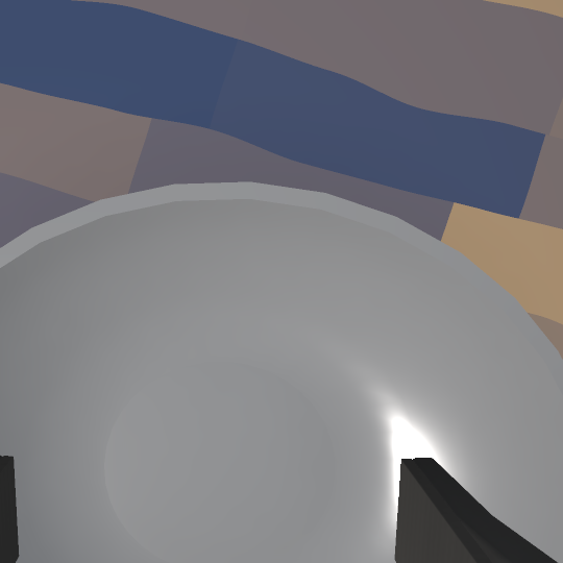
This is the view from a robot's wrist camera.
> fingers -> the bowl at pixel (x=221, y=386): lateral, vertical, depth?
0.4 centimetres to the right, 1.5 centimetres up and 3.2 centimetres forward.
> Pixel (x=473, y=203) — depth?
1: 8.4 centimetres
2: 13.8 centimetres
3: 5.1 centimetres
4: 22.6 centimetres
2
> distance gripper fingertips→pixel (x=4, y=432)?
1: 43.1 centimetres
2: 21.7 centimetres
3: 11.0 centimetres
4: 5.5 centimetres
4
> To line the hand up with pixel (x=473, y=203), how far left or right, and how far up or down?
1: 6.8 centimetres to the right and 6.3 centimetres down
2: 6.8 centimetres to the left and 6.3 centimetres down
3: 6.8 centimetres to the left and 6.3 centimetres up
4: 6.8 centimetres to the right and 6.3 centimetres up
4
